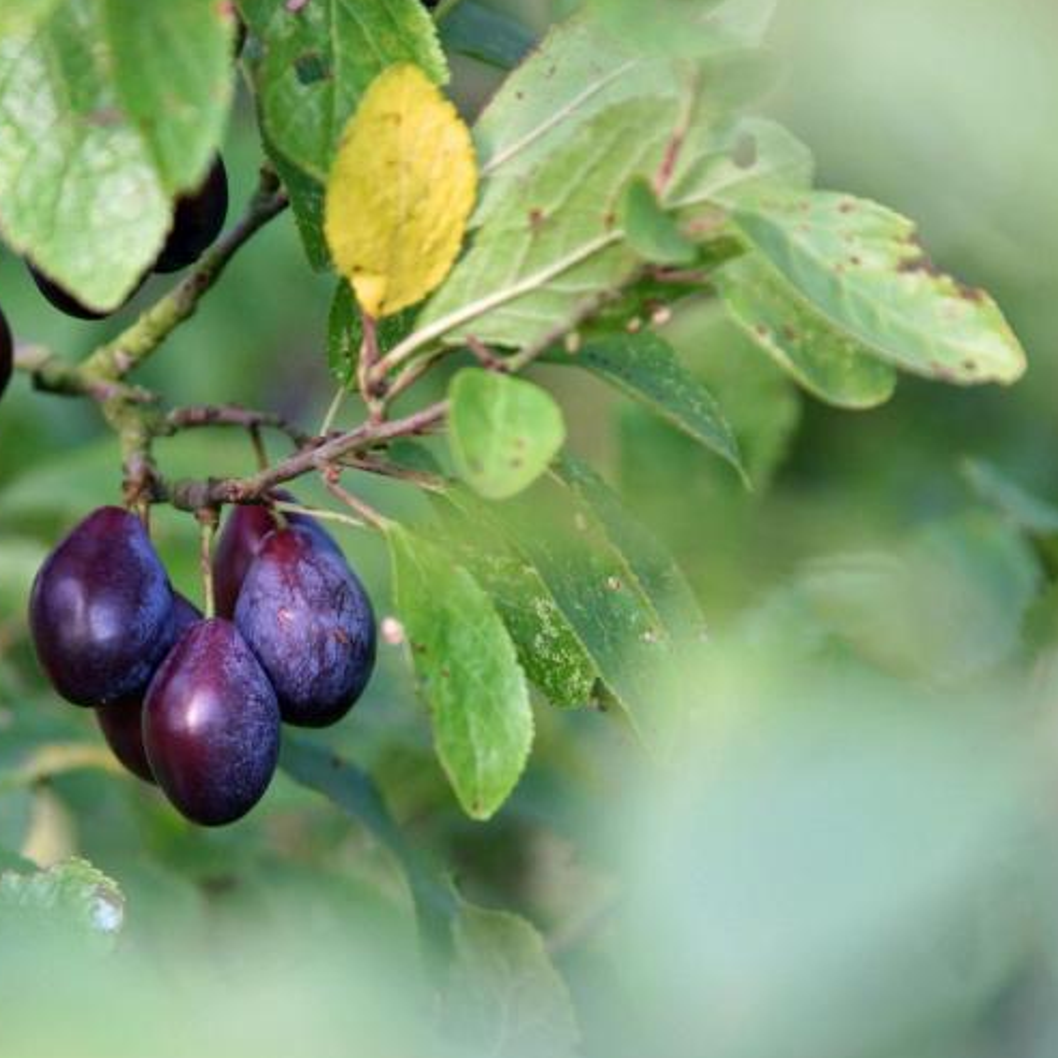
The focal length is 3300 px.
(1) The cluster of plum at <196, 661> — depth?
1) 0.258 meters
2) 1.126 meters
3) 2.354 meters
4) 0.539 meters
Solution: 4
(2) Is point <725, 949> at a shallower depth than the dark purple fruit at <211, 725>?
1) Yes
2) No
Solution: 1
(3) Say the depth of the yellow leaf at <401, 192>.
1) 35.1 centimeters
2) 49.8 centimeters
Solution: 2
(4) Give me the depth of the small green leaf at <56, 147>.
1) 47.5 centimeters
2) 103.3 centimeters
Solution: 1
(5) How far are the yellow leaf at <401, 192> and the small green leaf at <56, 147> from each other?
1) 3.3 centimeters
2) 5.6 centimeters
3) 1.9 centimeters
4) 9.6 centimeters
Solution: 2
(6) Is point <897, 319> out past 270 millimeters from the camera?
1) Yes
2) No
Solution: 1
